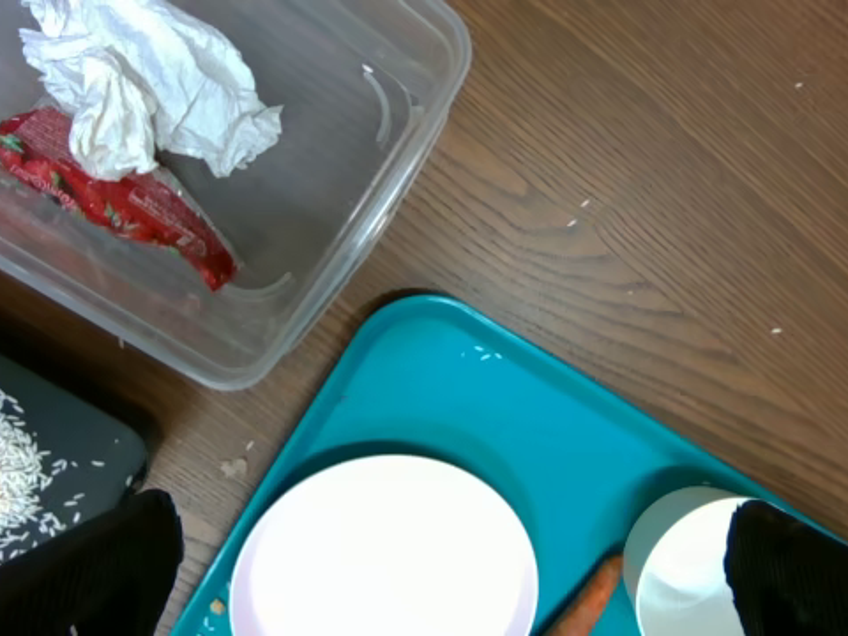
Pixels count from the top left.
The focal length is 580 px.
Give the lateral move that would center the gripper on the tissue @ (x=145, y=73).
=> 14.8 centimetres to the left
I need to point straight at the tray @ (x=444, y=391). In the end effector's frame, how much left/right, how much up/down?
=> 0.7 centimetres to the left and 12.6 centimetres down
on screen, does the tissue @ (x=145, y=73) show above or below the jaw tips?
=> Above
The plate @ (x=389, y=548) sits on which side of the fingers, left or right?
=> Left
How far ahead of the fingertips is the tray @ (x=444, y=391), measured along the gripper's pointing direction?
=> Approx. 23.1 centimetres
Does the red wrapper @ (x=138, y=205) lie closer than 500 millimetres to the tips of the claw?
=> Yep
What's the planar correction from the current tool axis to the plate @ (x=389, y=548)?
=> 4.2 centimetres to the left and 21.6 centimetres down
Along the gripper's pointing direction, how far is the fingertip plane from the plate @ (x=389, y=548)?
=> Approx. 19.0 centimetres
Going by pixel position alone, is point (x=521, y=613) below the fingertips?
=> Yep
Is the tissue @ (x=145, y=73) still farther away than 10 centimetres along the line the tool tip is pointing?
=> Yep
